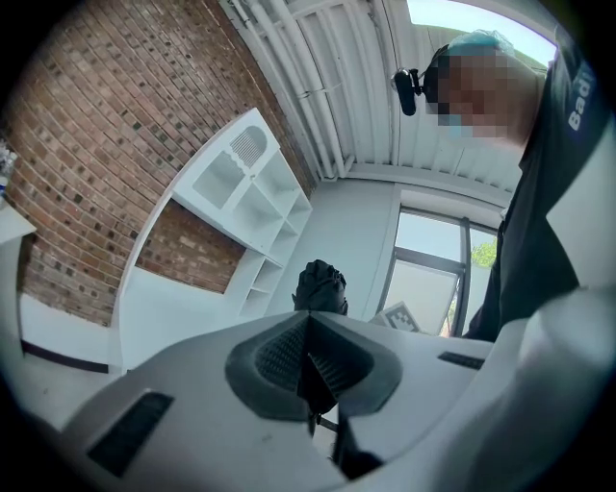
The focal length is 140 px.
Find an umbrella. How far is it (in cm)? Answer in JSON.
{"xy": [321, 286], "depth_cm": 22.3}
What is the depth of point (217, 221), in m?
0.641
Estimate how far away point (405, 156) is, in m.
1.460
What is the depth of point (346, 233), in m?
1.541
